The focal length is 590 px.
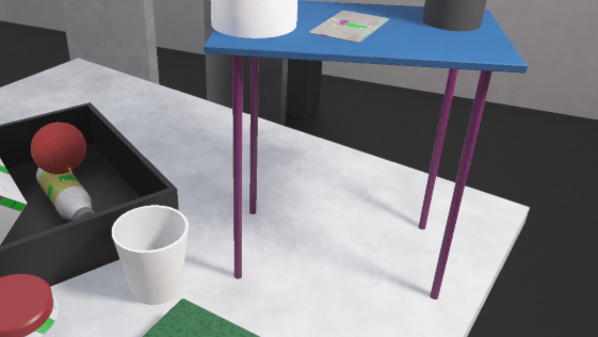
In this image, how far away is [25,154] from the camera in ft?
2.911

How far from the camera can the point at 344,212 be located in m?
0.837

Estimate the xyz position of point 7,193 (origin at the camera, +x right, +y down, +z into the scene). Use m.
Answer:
(-0.352, 0.031, 0.684)

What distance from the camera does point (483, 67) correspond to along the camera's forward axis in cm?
53.6

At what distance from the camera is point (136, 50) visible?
244.7 cm

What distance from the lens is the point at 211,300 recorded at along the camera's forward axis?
0.676 metres

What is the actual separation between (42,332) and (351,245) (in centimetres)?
39.9

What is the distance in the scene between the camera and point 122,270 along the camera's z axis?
70.8 cm

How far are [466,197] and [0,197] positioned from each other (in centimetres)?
63.6

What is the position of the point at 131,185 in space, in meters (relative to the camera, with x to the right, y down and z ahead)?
(-0.248, 0.025, 0.852)

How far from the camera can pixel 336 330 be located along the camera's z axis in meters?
0.651

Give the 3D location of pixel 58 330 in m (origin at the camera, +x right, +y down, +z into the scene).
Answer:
(-0.228, 0.153, 0.540)

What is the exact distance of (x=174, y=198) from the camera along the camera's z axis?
0.736m

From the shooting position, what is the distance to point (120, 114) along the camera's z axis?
105.6 cm
